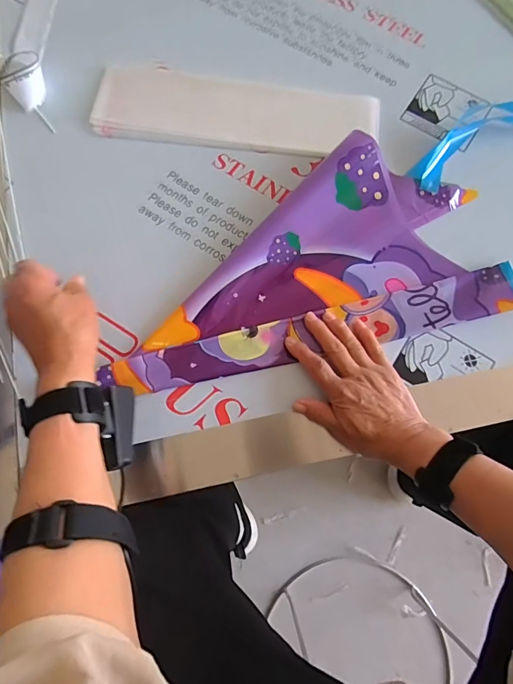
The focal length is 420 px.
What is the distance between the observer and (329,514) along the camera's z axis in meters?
0.834

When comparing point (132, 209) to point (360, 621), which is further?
point (360, 621)

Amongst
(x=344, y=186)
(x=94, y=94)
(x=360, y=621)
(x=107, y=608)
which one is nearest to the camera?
(x=107, y=608)

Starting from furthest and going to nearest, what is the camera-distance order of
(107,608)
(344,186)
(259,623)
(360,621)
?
(360,621), (344,186), (259,623), (107,608)

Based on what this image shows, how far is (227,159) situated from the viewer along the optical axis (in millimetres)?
509

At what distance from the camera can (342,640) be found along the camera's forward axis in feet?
2.465

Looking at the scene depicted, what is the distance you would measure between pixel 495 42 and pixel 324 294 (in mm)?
484

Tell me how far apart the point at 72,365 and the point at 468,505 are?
1.109 feet

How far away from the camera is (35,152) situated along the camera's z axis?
0.509m

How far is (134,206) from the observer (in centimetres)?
49.4

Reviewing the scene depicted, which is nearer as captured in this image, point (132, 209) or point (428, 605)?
point (132, 209)

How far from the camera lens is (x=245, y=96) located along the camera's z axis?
0.525 metres

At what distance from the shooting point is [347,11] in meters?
0.570

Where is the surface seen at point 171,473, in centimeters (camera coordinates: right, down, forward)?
(-10.7, 16.7, 53.8)

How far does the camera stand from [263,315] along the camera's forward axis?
462 mm

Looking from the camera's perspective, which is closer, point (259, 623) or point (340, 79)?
point (259, 623)

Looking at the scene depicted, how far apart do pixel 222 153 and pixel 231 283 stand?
177mm

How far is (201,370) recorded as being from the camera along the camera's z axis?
1.449ft

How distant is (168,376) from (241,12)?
1.700ft

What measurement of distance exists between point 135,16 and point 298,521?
88.2 centimetres

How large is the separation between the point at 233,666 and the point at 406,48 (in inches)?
28.99

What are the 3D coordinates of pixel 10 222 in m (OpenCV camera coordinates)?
(-0.289, -0.141, 0.487)

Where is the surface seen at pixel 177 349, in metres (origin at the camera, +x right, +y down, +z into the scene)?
(-0.085, 0.007, 0.448)
